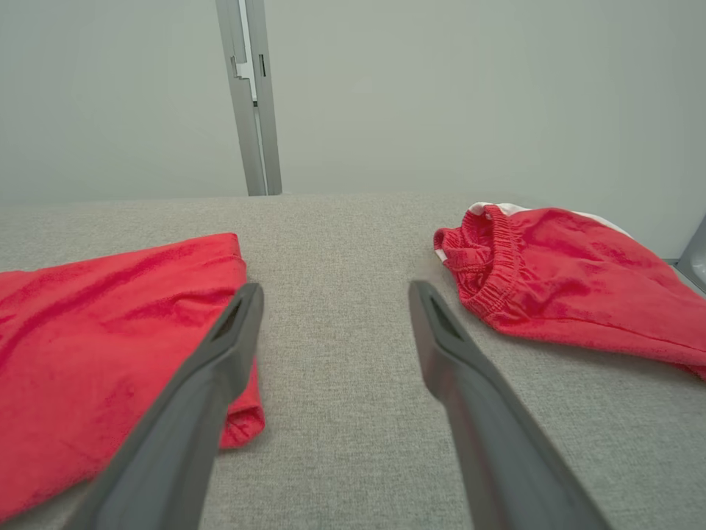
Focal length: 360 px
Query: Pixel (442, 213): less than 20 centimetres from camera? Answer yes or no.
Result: No.
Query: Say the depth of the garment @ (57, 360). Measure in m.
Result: Roughly 0.195 metres.
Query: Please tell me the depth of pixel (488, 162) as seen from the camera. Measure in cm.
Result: That's 76.2 centimetres.
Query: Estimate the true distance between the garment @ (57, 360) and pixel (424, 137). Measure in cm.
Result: That's roughly 68.9 centimetres.
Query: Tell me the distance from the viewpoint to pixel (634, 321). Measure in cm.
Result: Maybe 24.3 centimetres.
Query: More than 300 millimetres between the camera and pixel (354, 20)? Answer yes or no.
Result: Yes.
